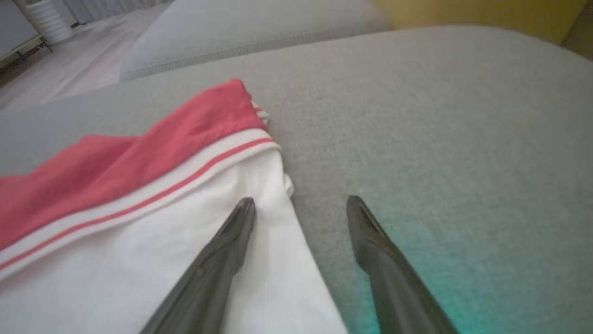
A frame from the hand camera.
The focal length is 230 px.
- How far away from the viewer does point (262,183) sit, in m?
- 0.111 m
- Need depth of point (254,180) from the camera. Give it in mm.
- 112 mm
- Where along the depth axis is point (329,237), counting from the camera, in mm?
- 98 mm
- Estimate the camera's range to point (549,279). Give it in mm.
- 80 mm
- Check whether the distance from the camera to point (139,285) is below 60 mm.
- Nope
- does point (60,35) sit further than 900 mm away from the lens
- Yep
